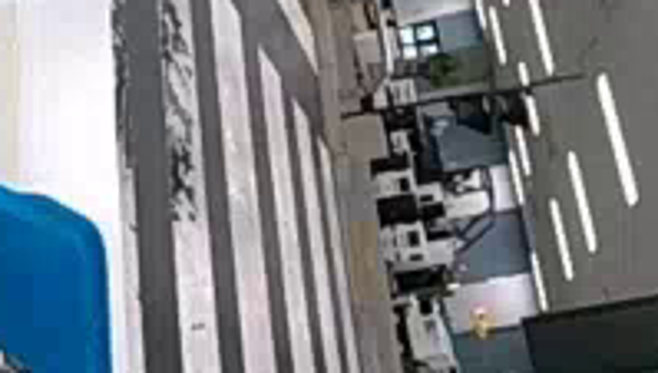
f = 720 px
(1) Tell me: the surface at 355,150 or the surface at 646,186, which is nearer the camera?
Solution: the surface at 646,186
(2) I'd like the distance from the camera to the surface at 649,216. Round it. Say it as you would aloud.
Solution: six hundred six centimetres
(3) Depth to the surface at 176,255, please. Round it. Say it as you would aloud.
Solution: two hundred seventy-eight centimetres
(4) Which is nearer to us in this shot, the surface at 454,249 or the surface at 338,127?
Solution: the surface at 338,127
(5) How far does the camera sit from the surface at 305,262? Round it. Say it as you would aloud.
Solution: four hundred ninety-four centimetres
(6) In three-dimensional space, how far apart are the surface at 338,127 and the surface at 649,216? Round it. Say it as you would aloud.
Solution: two hundred ninety-one centimetres
